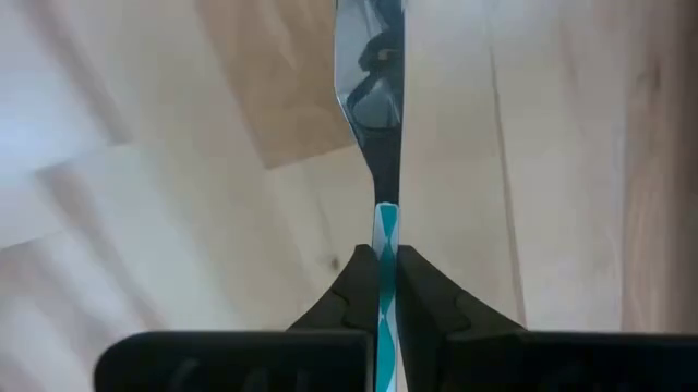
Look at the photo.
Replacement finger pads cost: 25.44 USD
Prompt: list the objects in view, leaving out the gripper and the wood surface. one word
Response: Knife

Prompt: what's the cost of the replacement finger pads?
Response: 25.44 USD

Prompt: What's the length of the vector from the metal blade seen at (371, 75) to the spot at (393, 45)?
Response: around 1 cm

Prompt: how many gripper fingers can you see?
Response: Two fingers

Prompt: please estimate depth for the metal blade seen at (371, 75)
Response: around 10 cm

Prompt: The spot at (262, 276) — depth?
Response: around 16 cm

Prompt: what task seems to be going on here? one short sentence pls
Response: The gripper is holding a table knife by its handle over a wooden surface.

